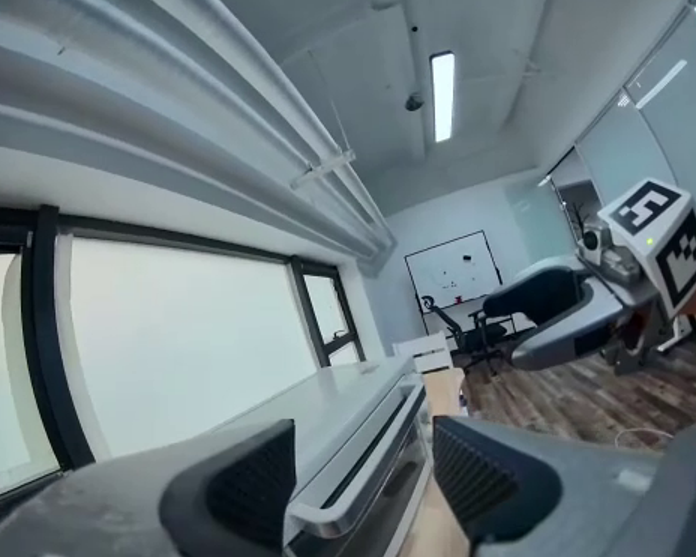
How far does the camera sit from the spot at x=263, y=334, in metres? Approx. 1.443 metres
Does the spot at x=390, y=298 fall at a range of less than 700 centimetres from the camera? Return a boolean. True
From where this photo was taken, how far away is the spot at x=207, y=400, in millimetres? Approx. 914 millimetres
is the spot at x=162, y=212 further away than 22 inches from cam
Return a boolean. True
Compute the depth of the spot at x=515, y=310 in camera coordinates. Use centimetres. Approx. 18.6 centimetres
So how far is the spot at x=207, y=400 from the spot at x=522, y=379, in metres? Approx. 2.608 metres
